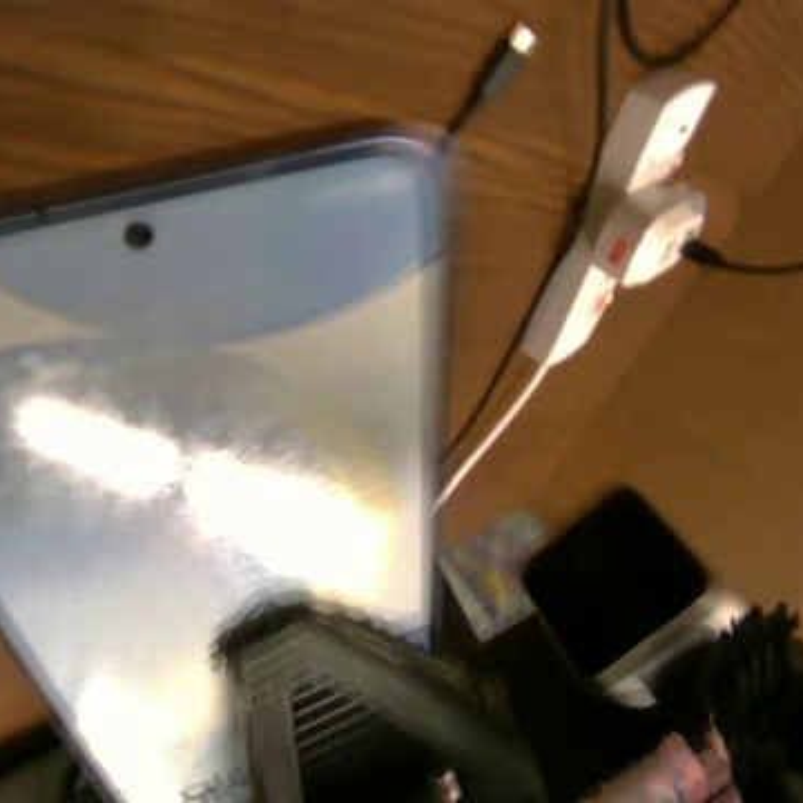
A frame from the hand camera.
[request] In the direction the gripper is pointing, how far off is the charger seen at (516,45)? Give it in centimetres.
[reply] 26 centimetres ahead.
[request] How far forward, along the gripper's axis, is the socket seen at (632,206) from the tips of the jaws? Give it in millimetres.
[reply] 347 millimetres forward.
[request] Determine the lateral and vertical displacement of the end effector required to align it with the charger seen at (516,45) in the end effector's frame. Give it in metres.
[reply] It's 0.08 metres right and 0.07 metres up in the gripper's frame.
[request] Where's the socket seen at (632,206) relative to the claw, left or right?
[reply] Right, that's it.
